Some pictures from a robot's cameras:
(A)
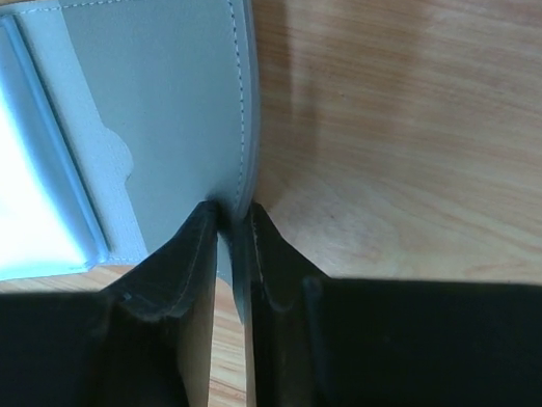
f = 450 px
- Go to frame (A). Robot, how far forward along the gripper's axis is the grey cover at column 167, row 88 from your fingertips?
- 21 millimetres
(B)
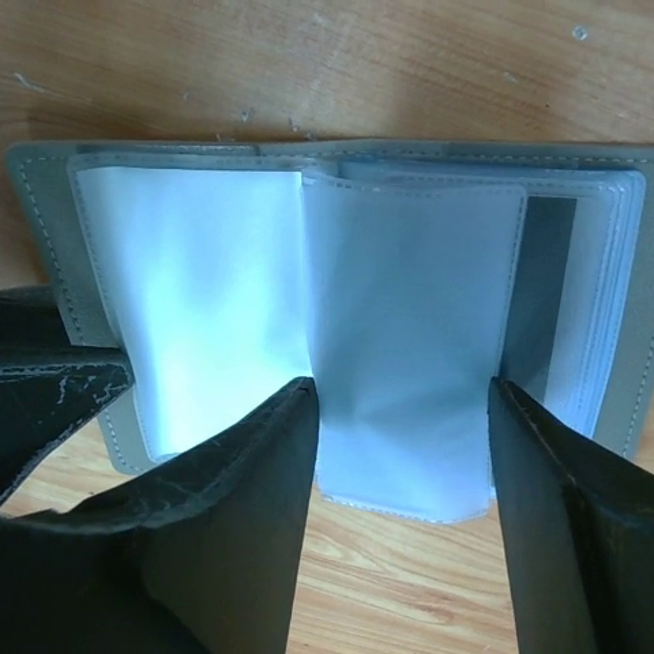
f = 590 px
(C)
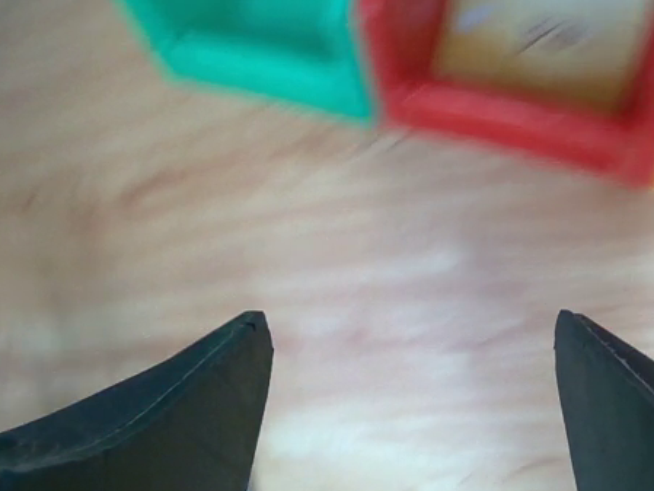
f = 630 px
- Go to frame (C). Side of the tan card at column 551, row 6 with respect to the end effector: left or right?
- right
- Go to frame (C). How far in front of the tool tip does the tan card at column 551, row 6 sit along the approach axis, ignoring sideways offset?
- 177 millimetres
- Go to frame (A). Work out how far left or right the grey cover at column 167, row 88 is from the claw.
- left: 12 millimetres
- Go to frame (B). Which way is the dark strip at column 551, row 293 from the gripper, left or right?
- right
